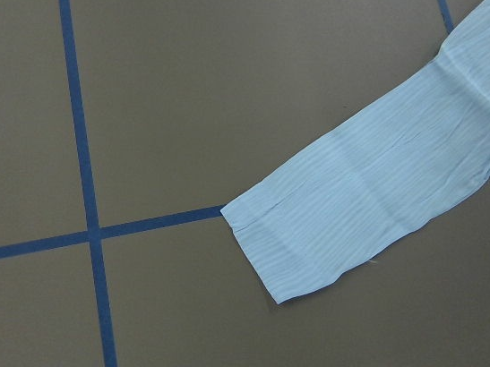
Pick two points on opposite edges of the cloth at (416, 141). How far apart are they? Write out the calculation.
Actual size ≈ 13.2 cm
Endpoints: (381, 98), (463, 200)
Size in the image = √((463 - 381)² + (200 - 98)²) = 131 px
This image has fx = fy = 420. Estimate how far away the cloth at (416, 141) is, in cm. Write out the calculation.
Depth = focal length × actual size / size in the image = 420 × 13.2 / 131 = 42.3 cm
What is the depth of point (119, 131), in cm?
39.2
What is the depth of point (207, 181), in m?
0.393
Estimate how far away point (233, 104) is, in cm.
41.2
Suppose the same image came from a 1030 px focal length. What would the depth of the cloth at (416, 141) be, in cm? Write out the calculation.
Depth = focal length × actual size / size in the image = 1030 × 13.2 / 131 = 103.8 cm
